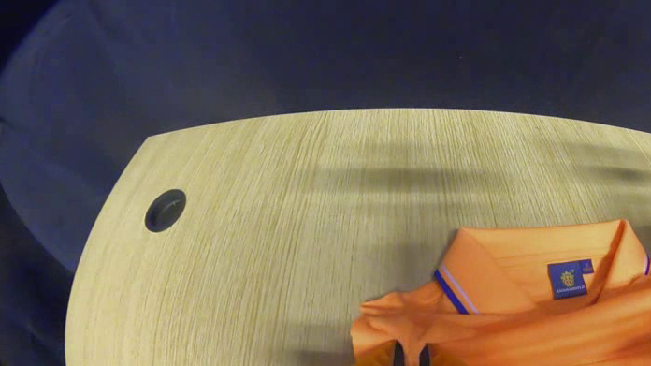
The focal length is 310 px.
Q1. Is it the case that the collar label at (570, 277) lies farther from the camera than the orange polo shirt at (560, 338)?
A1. Yes.

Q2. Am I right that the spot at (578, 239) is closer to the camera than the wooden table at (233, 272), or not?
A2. Yes.

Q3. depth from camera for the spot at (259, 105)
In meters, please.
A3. The depth is 0.336 m.

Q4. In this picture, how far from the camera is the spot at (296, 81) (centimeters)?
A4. I'd say 29.7 cm.

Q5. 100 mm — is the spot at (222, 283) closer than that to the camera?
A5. No.

